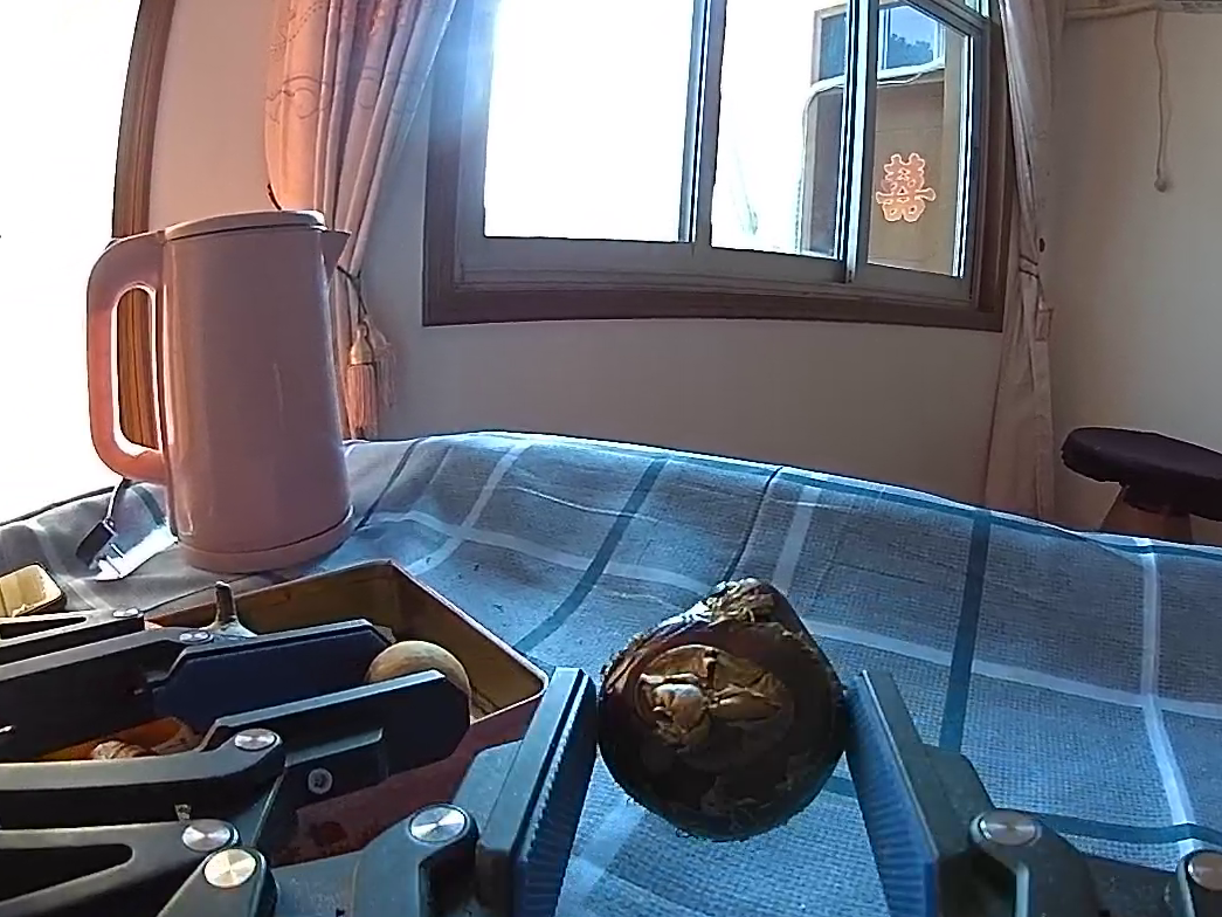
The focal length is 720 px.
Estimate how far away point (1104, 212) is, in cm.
208.9
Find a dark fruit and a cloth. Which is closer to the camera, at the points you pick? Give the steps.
Dark fruit: pixel (723, 709), depth ≈ 10.8 cm
Cloth: pixel (1060, 691), depth ≈ 31.8 cm
Compare the depths: 10.8 < 31.8
Answer: dark fruit
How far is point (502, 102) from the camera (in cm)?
116.3
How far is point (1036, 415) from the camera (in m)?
2.200
